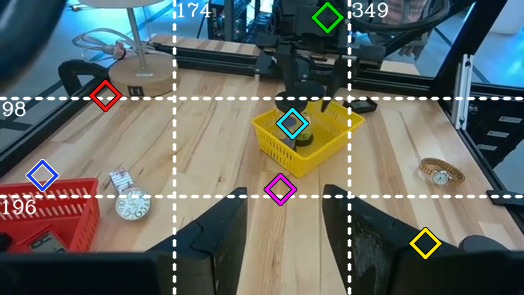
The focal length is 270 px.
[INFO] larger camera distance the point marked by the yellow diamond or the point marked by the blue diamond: The point marked by the blue diamond
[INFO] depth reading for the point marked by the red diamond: 21.0 in
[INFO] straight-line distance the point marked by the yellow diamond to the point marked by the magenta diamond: 12.9 in
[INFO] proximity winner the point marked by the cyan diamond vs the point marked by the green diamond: The point marked by the green diamond
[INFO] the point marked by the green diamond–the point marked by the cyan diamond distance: 5.7 in
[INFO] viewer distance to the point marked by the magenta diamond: 15.2 in
